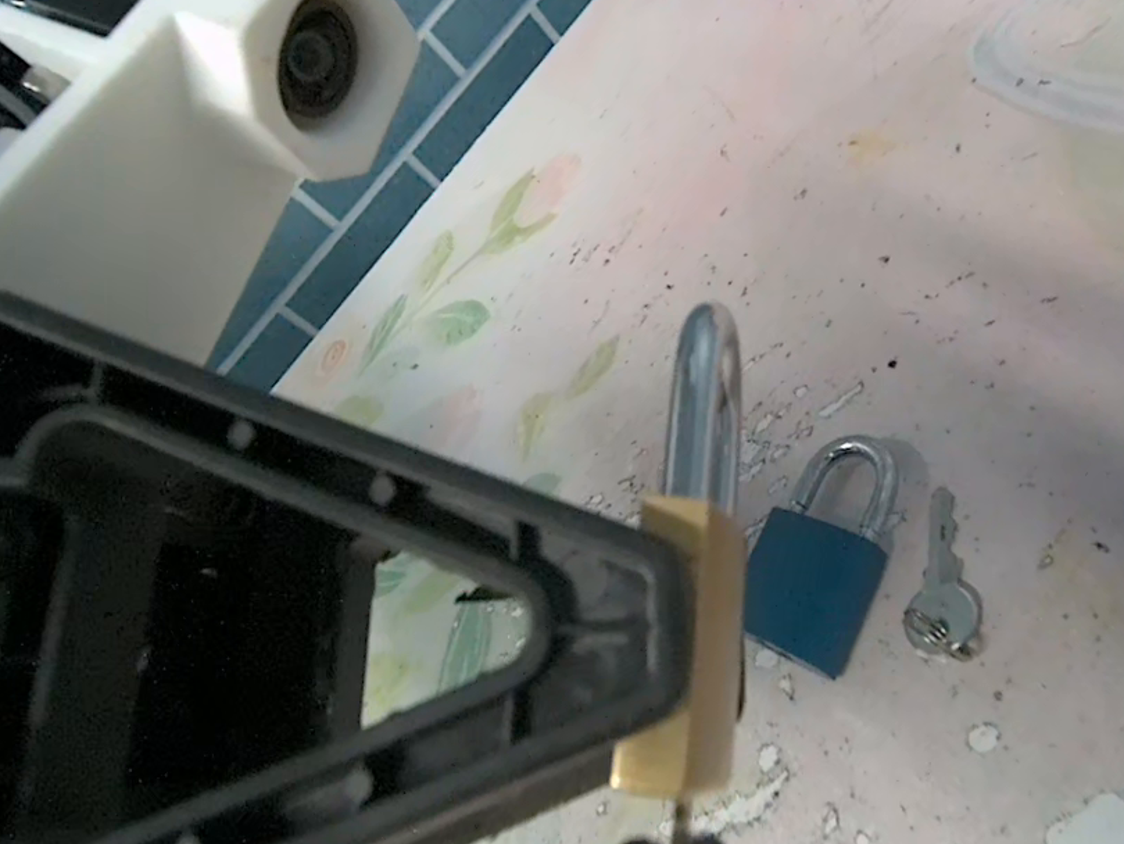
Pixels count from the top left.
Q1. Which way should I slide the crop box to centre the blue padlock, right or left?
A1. right

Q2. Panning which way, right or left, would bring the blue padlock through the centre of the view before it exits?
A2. right

